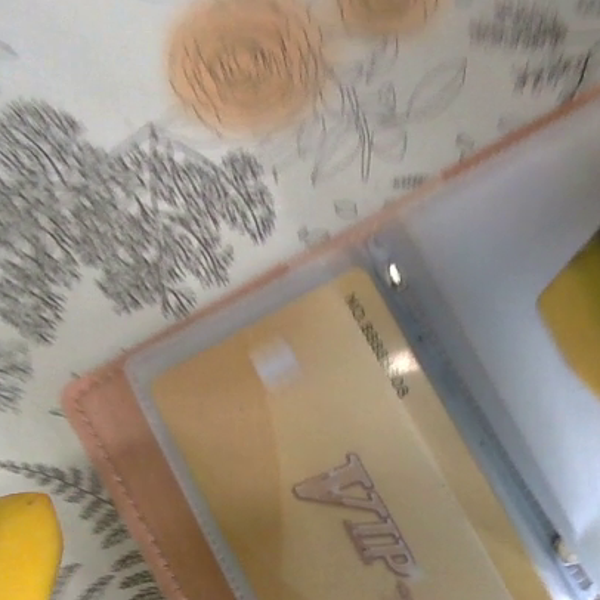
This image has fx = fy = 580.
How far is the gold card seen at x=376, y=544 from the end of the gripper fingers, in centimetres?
3.1
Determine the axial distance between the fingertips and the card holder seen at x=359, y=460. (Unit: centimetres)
2.6
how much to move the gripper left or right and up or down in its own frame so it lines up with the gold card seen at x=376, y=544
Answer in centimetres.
right: 0.7; down: 2.5
